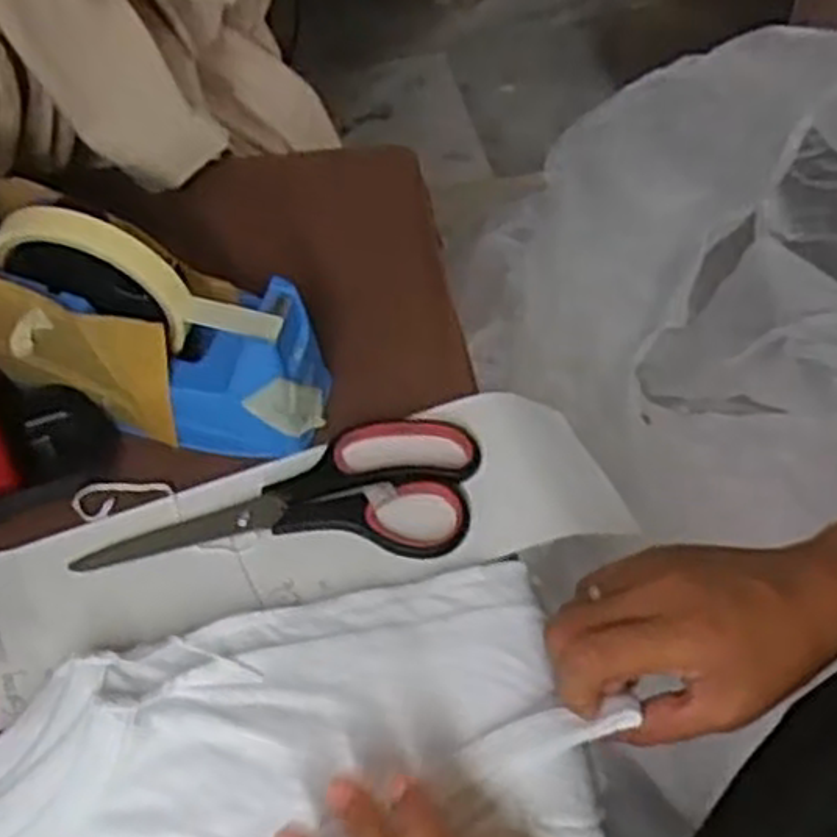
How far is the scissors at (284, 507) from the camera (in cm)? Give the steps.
Edge pixels: (79, 559), (460, 545)
Actual size across the view ≈ 17.5 cm
Apparent size = √((460 − 79)² + (559 − 545)²) = 381 px
Focal length ≈ 1070 px
Distance = focal length × actual size / apparent size = 1070 × 17.5 / 381 = 49.1 cm
